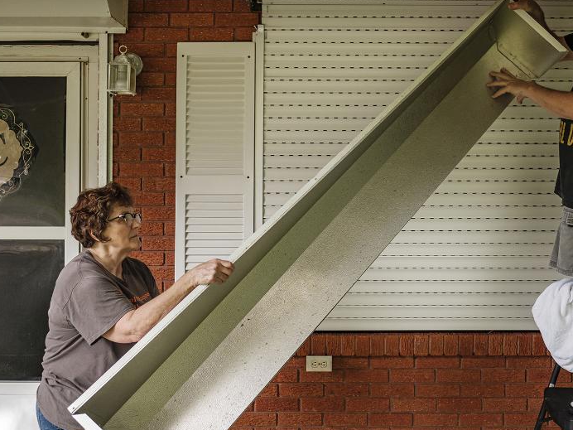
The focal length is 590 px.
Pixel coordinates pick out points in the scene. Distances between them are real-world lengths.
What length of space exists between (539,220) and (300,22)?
1.72 meters

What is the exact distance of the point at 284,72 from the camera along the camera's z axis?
10.8 feet

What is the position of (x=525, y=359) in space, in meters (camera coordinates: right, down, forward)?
(1.34, 0.81, 3.16)

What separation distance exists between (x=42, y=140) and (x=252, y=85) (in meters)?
1.25

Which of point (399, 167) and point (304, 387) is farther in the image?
point (304, 387)

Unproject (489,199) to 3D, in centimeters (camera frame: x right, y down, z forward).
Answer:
(113, -9, 319)

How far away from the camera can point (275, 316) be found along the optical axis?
2.18 meters

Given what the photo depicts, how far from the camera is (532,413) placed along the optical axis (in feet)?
10.3

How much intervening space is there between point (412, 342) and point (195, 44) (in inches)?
80.8

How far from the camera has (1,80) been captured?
3.58m

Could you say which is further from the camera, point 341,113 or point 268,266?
point 341,113

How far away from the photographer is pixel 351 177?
2.43 meters

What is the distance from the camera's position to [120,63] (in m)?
3.31

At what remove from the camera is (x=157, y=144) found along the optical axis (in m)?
3.41

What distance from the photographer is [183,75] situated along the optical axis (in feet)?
11.1

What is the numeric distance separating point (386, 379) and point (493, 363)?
0.61 meters

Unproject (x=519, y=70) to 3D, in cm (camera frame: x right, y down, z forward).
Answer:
(105, -66, 257)

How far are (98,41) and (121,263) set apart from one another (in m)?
1.50

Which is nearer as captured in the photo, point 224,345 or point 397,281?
point 224,345

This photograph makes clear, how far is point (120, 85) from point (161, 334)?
6.03ft

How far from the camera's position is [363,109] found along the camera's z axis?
3258mm
